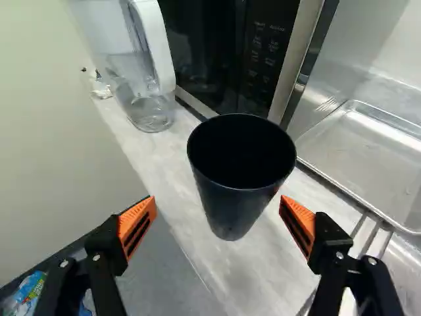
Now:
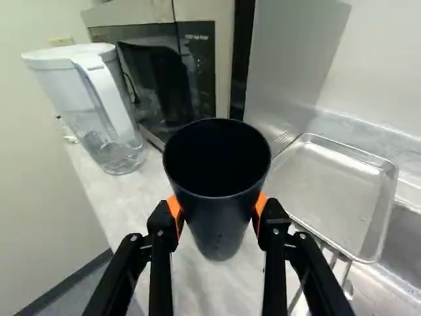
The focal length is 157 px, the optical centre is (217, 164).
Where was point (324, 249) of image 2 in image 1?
[367, 218]
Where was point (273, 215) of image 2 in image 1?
moved
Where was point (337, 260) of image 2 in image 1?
[379, 229]
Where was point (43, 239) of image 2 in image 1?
[74, 193]
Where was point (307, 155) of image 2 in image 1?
[351, 124]
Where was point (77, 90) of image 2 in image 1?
[117, 27]
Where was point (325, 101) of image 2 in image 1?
[382, 64]
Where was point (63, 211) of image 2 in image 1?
[91, 168]
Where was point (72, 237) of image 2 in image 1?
[99, 193]
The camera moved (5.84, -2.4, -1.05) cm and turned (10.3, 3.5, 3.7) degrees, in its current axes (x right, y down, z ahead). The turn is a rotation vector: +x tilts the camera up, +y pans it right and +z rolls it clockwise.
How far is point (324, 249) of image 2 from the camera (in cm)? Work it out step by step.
In image 1: (367, 218)
Lens distortion: small
With the camera's turn undone = (367, 218) rotated by (-10.3, -3.5, -3.7) degrees = (364, 238)
Disparity in x = 364 − 324 = 40 px
Pixels from centre = 364 − 217 = 147 px
Depth = (focal length × move right − pixels from centre × move ahead) ÷ disparity = (157 × 5.84 − 147 × (-1.05)) ÷ 40 = (916.88 − (-154.35)) ÷ 40 = 1071.23 ÷ 40 = 26.8 cm
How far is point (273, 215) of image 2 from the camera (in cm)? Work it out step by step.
In image 1: it moved, so can't triangulate
Estimated depth ≈ 12.5 cm
